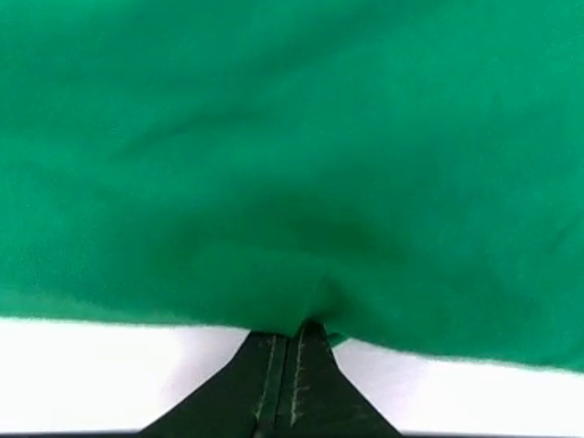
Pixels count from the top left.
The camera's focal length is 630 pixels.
I'd like the distance from the camera to the bright green short-sleeved cloth t-shirt at column 327, row 111.
A: 14 cm
B: 25 cm
A
I'd like the distance from the camera to pixel column 56, row 78.
A: 13 cm
B: 20 cm
A
I'd like the distance from the camera to pixel column 510, row 83.
A: 30 cm
B: 14 cm
C: 66 cm
B
I'd like the distance from the camera to pixel column 278, row 235.
A: 14 cm
B: 7 cm
A
I'd like the distance from the camera to pixel column 62, row 338.
A: 8 cm
B: 5 cm
C: 15 cm
C
I'd like the distance from the camera to pixel column 273, row 129.
A: 14 cm
B: 6 cm
A
What distance separates pixel column 235, row 42 from the camera?
A: 3 cm
B: 6 cm
C: 13 cm
C
How far from the bright green short-sleeved cloth t-shirt at column 327, row 111 is pixel column 56, row 78?
A: 12 cm
B: 6 cm
B
